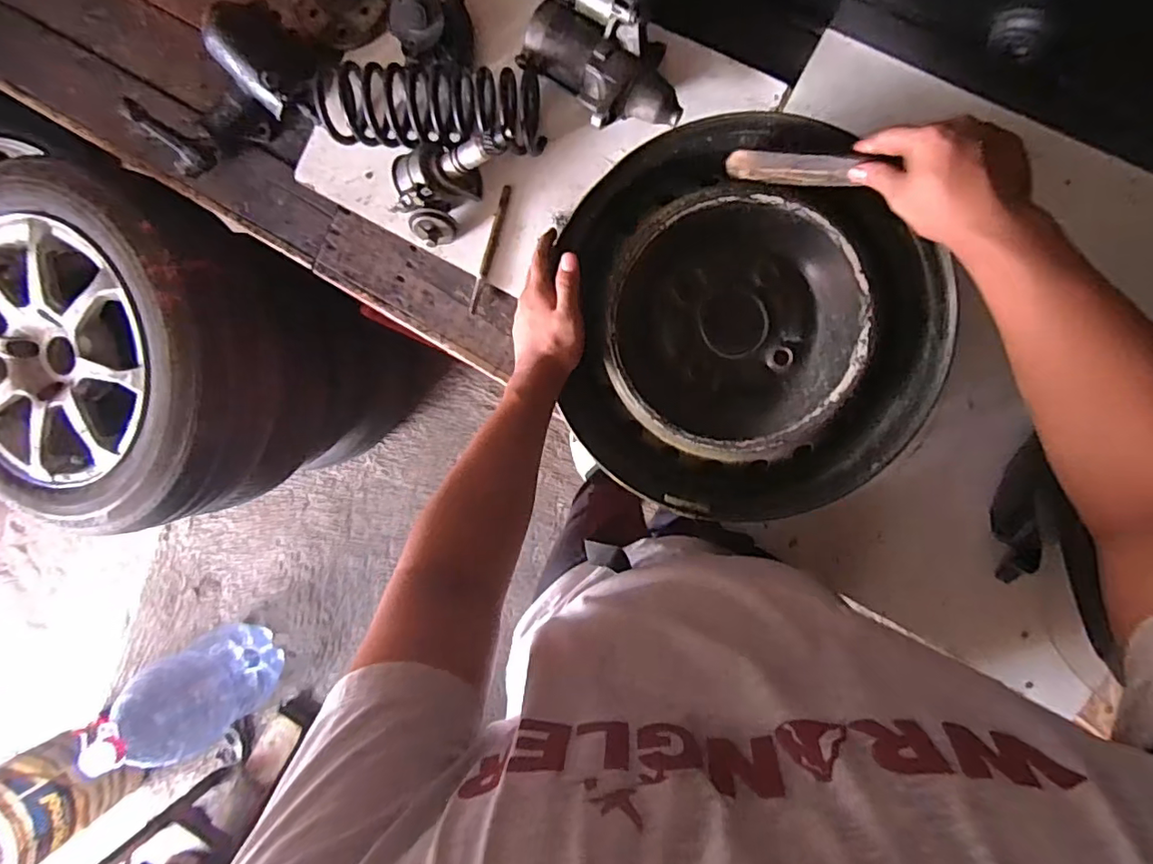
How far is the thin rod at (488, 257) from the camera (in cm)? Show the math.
Opposite edges: (508, 185), (472, 314)
True size ≈ 17.3 cm
Apparent size = √((508 − 472)² + (314 − 185)²) = 134 px
Focal length ≈ 560 px
Distance = focal length × true size ÷ apparent size = 560 × 17.3 ÷ 134 = 72.3 cm
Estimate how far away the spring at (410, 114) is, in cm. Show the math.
Opposite edges: (304, 102), (539, 114)
True size ≈ 28.3 cm
Apparent size = √((539 − 304)² + (114 − 102)²) = 235 px
Distance = focal length × true size ÷ apparent size = 560 × 28.3 ÷ 235 = 67.4 cm
